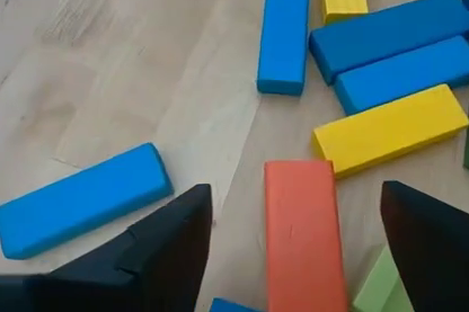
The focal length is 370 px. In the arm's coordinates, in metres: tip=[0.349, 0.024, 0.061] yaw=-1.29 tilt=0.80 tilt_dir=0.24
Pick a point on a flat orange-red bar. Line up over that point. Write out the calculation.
Flat orange-red bar: pixel (301, 233)
Where the gripper would land: (283, 231)
Error right in the image ≈ 0.007 m
Error up in the image ≈ -0.001 m
Image right, in the arm's axes = (cos(yaw), sin(yaw)) = (cos(-1.29), sin(-1.29)) = (0.277, -0.961)
Image up, in the arm's axes = (-sin(yaw), cos(yaw)) = (0.961, 0.277)
Move = error right × image right + error up × image up = 0.007 × (0.277, -0.961) + (-0.001) × (0.961, 0.277) = (0.001, -0.007) m
Goal = tip + move = (0.349, 0.024) + (0.001, -0.007) = (0.350, 0.017) m
Length of the move = √(0.001² + (-0.007)²) = 0.007 m
Lined up already (within 0.02 m)? 0.007 < 0.02, so yes
